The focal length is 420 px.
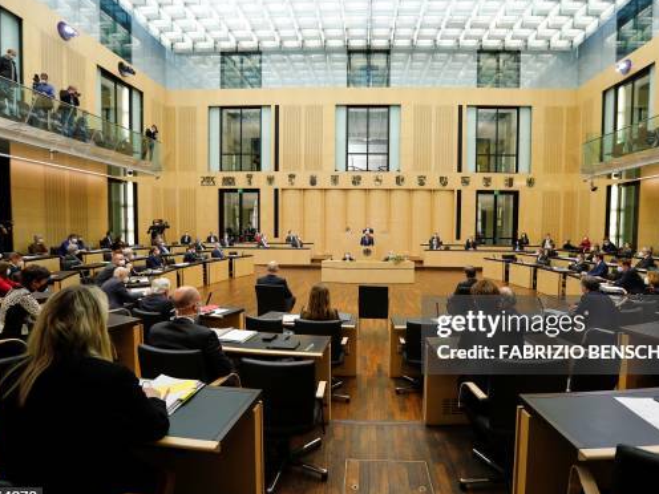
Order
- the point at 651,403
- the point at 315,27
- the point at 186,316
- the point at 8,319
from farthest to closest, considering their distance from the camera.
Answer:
1. the point at 315,27
2. the point at 8,319
3. the point at 186,316
4. the point at 651,403

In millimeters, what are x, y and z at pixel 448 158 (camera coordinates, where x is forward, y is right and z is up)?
(18455, 5318, 3937)

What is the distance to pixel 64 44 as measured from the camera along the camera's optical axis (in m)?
13.4

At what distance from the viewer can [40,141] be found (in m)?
10.5

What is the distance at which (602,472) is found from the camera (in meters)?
2.41

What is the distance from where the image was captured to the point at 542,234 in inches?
717

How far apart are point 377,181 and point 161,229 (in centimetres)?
917

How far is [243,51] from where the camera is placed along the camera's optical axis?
1975cm

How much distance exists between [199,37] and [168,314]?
57.6 feet

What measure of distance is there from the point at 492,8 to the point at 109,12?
14.0 metres

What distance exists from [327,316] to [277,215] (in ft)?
49.8

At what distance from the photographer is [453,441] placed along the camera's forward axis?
3.41m

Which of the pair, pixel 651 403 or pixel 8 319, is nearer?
pixel 651 403

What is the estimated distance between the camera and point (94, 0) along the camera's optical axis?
14.9 m

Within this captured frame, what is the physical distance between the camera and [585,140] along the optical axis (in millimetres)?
17427

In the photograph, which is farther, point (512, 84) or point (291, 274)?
point (512, 84)

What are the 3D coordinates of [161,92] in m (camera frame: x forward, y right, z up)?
(19.21, -7.53, 6.97)

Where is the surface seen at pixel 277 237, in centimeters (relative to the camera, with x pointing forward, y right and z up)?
(1920, -236, 45)

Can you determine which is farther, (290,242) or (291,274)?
(290,242)

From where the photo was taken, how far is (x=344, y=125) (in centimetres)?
1909

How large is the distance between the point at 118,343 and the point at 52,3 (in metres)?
13.3

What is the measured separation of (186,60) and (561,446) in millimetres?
22000

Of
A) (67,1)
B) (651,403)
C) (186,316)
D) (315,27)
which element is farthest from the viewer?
(315,27)
